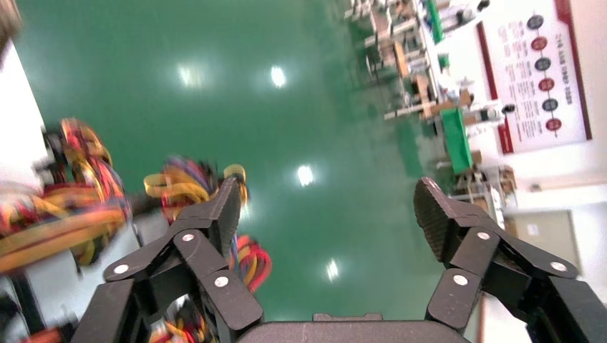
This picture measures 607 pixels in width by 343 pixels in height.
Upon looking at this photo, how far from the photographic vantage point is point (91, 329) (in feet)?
0.23
